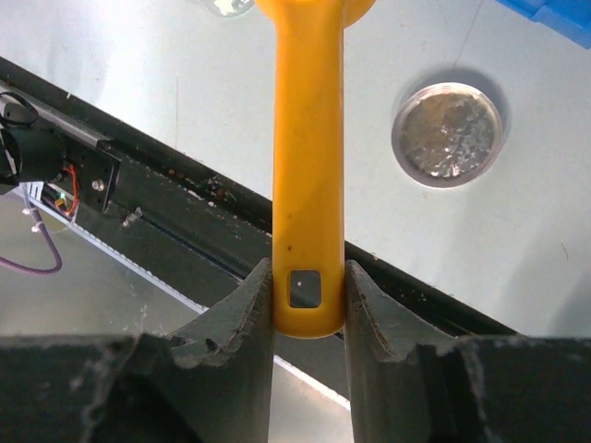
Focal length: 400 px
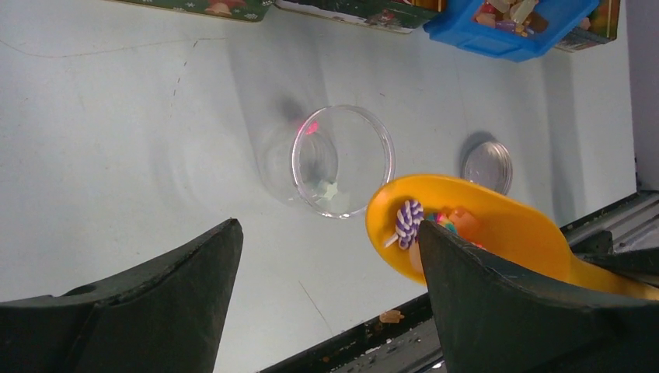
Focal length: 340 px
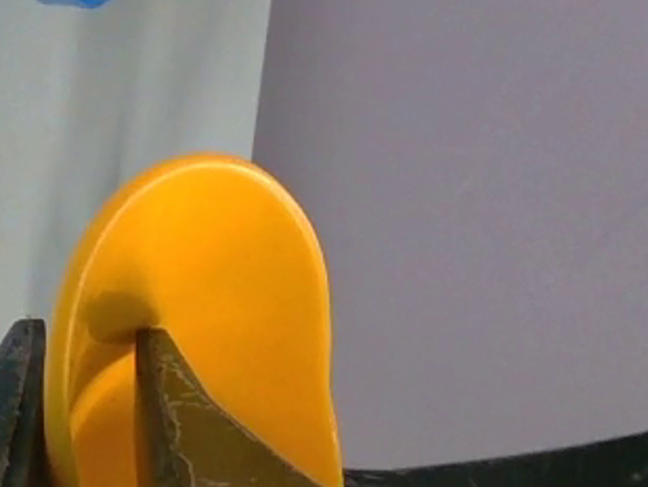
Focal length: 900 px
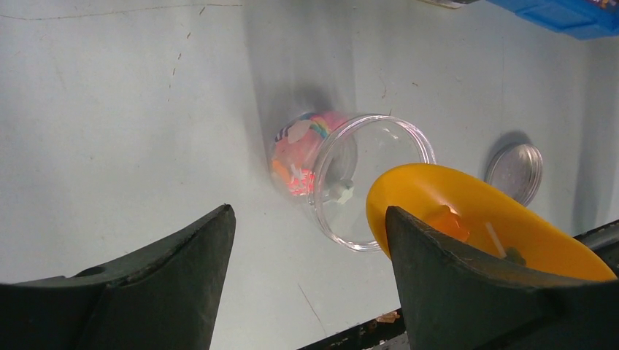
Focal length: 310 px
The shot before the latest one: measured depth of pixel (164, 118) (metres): 0.633
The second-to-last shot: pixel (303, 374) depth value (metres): 0.165
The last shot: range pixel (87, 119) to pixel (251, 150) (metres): 0.110
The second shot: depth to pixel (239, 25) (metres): 0.300
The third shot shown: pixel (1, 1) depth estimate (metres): 0.441
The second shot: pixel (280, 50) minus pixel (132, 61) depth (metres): 0.053
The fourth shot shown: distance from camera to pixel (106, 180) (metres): 0.214
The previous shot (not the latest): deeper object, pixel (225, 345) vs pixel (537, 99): pixel (537, 99)
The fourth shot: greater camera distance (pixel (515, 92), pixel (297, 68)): pixel (515, 92)
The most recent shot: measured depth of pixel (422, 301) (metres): 0.099
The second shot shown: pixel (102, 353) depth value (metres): 0.061
